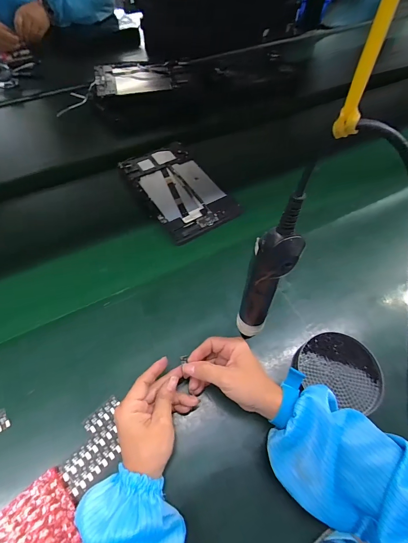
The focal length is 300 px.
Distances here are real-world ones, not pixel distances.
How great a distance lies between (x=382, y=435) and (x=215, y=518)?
0.216 metres

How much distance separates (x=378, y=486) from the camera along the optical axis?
0.311 metres

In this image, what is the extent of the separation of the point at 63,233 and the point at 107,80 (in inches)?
15.44

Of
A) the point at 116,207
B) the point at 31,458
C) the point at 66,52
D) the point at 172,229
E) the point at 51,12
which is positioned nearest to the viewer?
the point at 31,458

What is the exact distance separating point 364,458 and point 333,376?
0.105 metres

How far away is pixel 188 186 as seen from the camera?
22.92 inches

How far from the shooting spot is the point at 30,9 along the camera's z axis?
2.666 ft

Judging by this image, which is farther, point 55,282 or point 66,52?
point 66,52

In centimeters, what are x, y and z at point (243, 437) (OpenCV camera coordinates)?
(5.2, 21.6, 38.5)

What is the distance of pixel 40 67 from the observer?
3.658 feet

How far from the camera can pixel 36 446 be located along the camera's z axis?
1.207ft

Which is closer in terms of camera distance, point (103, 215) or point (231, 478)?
point (231, 478)

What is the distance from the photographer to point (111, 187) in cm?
60.3

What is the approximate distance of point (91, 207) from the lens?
23.77 inches

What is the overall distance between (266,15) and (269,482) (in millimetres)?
1167

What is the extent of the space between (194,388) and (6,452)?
23.8cm

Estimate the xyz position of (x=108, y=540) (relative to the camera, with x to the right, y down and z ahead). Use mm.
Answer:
(-86, 242, 267)

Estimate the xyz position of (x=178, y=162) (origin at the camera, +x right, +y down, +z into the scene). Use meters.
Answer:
(-0.053, -0.229, 0.625)

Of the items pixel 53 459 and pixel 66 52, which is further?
pixel 66 52

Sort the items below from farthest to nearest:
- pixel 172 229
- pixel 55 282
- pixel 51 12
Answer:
pixel 51 12, pixel 172 229, pixel 55 282

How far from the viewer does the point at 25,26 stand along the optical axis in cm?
80.1

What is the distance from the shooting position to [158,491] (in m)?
0.308

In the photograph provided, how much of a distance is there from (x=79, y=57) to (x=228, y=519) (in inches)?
55.58
